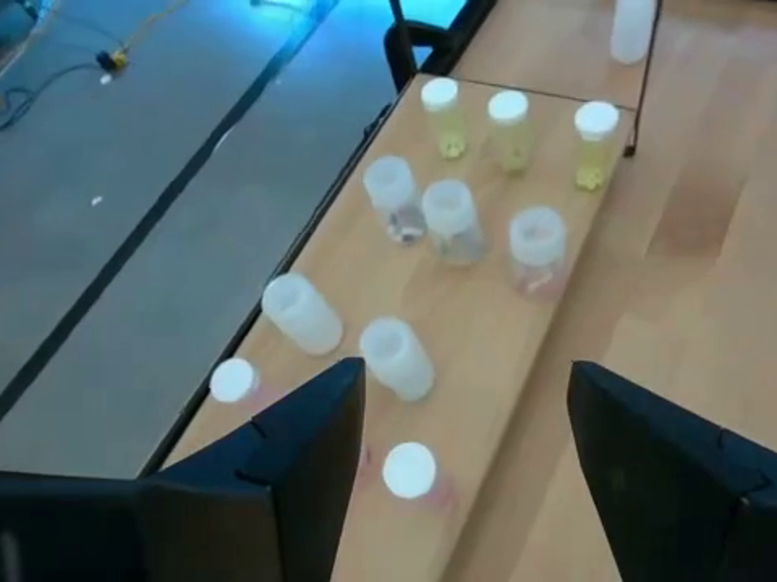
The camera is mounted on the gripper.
If the small translucent bottle at (447, 204) slid into the white bottle at (297, 307), which way would the white bottle at (297, 307) get knocked from the camera's view, right or left?
(a) left (b) right
Answer:
(a)
If a rail moved the gripper sideways until it reached the white bottle at (297, 307), would it carry the gripper left or right in the camera image?
(a) left (b) right
Answer:
(a)
